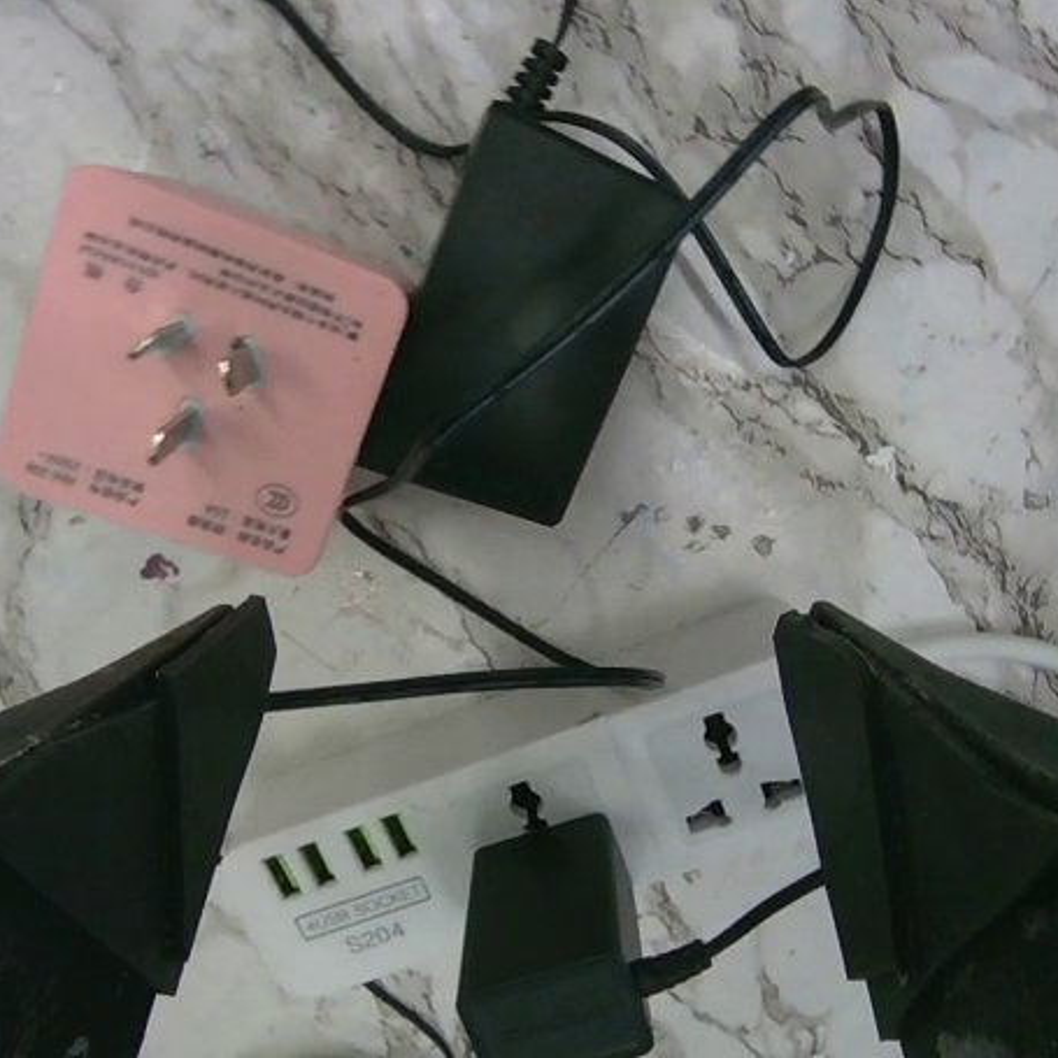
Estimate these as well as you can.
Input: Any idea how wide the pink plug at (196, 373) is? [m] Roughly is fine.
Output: around 0.06 m
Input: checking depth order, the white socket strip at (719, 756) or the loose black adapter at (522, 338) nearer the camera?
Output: the loose black adapter
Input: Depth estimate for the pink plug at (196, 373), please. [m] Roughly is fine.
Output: around 0.16 m
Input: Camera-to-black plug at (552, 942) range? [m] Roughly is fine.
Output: around 0.18 m
